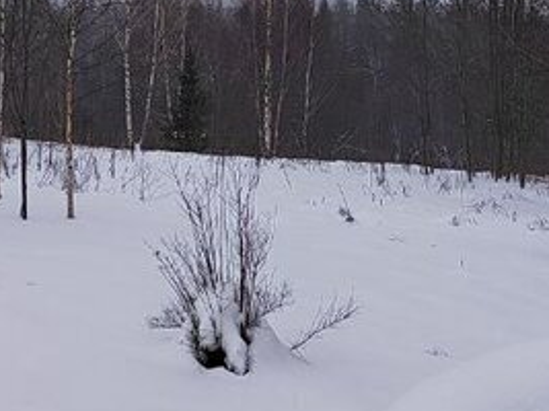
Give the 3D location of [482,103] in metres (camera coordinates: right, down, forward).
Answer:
(4.87, -2.45, 23.73)

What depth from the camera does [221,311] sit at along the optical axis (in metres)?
3.88

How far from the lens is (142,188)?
11091 mm

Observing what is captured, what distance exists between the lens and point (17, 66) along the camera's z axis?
28.2ft

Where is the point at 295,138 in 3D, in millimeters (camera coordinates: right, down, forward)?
(557, -2549, 36207)

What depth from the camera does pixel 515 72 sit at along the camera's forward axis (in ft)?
60.4

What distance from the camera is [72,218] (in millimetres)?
8243

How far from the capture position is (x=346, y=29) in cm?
6403

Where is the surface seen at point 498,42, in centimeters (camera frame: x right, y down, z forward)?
(399, -300, 1810)

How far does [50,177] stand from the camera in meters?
12.0

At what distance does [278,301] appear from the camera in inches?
181

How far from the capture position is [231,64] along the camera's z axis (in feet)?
119
